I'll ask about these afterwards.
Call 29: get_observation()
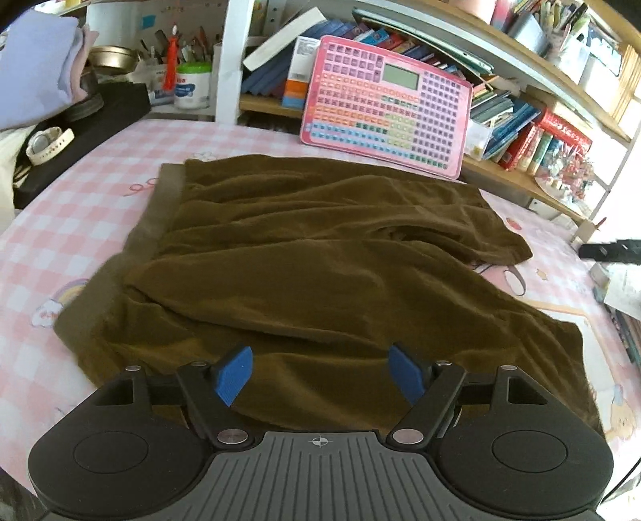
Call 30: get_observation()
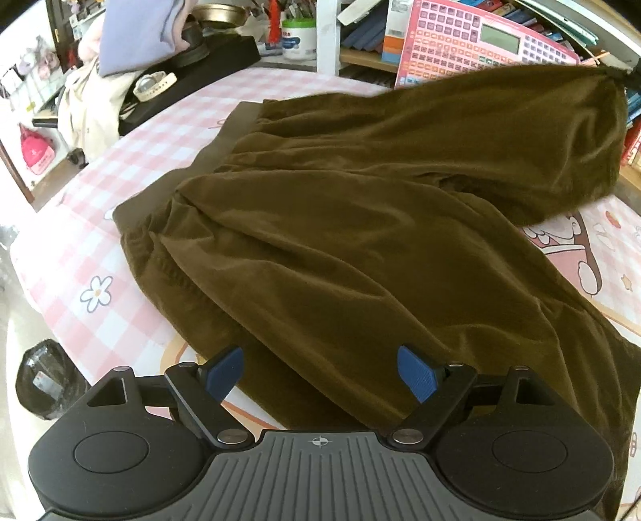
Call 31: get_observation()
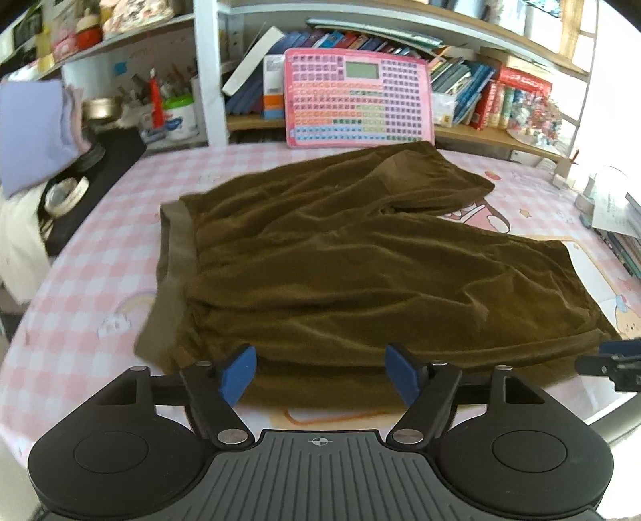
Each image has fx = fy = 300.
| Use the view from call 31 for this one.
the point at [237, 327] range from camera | 234 millimeters |
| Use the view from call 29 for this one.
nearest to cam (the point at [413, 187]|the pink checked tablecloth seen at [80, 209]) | The pink checked tablecloth seen at [80, 209] |
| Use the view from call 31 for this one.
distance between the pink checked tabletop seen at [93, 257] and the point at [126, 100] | 579 millimeters |
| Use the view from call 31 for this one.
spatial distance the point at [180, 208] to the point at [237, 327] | 192 millimeters |
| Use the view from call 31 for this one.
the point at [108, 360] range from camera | 218 millimeters |
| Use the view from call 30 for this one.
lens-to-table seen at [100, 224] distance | 254 millimeters |
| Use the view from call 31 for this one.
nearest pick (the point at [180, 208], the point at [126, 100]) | The point at [180, 208] |
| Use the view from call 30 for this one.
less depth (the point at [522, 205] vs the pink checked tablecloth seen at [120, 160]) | The point at [522, 205] |
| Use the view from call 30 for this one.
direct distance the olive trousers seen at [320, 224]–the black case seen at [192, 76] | 456 millimeters |
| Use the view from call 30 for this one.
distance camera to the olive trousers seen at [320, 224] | 223 millimeters |
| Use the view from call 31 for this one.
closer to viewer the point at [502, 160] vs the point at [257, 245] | The point at [257, 245] |
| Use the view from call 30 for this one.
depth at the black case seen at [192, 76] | 426 millimeters |
